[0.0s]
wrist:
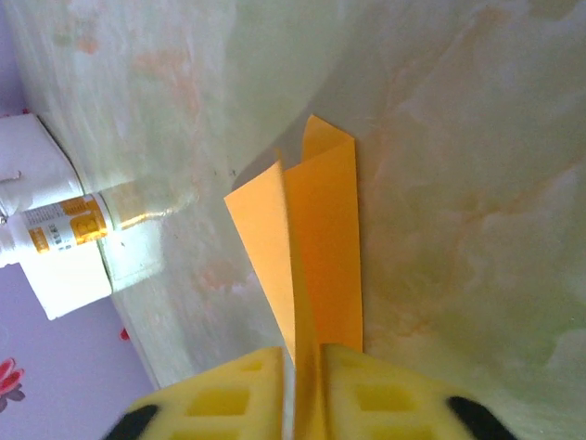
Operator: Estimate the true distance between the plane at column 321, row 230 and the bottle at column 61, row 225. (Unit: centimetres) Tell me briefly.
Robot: Somewhere around 34.9 cm.
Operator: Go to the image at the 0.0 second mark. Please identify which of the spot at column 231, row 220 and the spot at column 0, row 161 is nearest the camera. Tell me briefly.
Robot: The spot at column 231, row 220.
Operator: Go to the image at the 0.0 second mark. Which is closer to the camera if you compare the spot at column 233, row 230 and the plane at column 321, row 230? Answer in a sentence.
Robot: The plane at column 321, row 230 is in front.
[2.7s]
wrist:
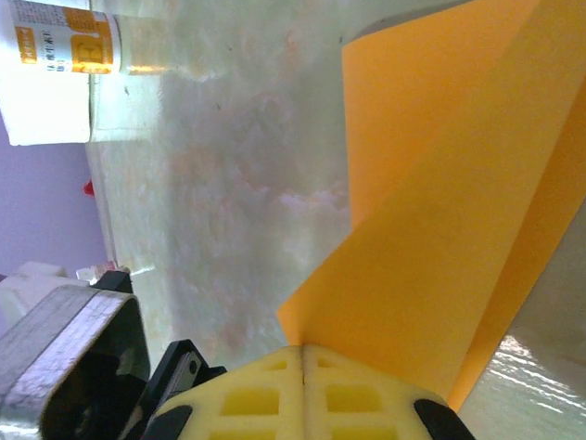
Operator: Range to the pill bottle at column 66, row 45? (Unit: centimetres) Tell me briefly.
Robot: Close to 28.9 cm.
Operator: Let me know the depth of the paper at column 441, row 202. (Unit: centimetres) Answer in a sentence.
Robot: It's 8.6 cm away.
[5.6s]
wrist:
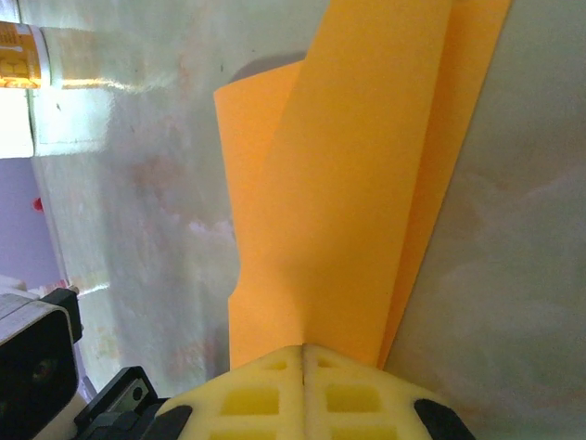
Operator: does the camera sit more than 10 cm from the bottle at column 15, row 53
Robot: Yep.
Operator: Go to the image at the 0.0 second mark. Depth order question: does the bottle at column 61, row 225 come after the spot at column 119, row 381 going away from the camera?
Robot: Nope.
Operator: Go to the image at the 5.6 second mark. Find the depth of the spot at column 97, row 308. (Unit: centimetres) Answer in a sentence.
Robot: The camera is 36.8 cm from the spot at column 97, row 308.
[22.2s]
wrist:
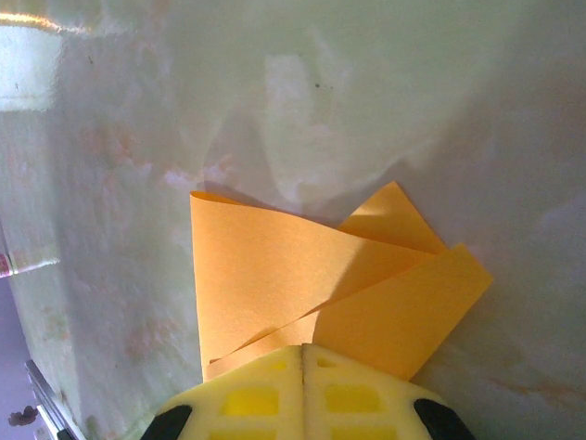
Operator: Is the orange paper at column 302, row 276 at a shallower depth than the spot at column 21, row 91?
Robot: Yep.
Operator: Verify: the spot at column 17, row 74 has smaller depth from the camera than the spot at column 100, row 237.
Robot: Nope.
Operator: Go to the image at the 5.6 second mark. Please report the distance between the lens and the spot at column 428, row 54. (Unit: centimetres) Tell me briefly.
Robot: 6.1 cm, roughly.
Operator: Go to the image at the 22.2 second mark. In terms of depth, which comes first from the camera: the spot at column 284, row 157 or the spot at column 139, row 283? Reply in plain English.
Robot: The spot at column 284, row 157, by the look of it.
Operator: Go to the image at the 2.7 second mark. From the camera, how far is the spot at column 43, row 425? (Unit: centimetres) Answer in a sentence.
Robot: The spot at column 43, row 425 sits about 8.0 cm away.
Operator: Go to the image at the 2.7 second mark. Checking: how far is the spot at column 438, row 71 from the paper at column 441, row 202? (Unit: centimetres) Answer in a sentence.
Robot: I get 3.3 cm.
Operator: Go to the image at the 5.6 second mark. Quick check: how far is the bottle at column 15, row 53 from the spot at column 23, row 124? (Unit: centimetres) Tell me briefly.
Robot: Around 20.5 cm.
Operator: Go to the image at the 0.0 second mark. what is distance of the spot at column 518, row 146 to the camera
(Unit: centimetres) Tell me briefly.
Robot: Approximately 6.9 cm.
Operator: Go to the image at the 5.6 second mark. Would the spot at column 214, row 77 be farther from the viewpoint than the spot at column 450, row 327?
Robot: Yep.
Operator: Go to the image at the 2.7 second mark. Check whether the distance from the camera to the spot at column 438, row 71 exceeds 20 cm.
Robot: Nope.
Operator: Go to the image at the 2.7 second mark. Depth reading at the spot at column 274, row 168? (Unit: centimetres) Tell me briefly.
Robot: Looks like 15.9 cm.
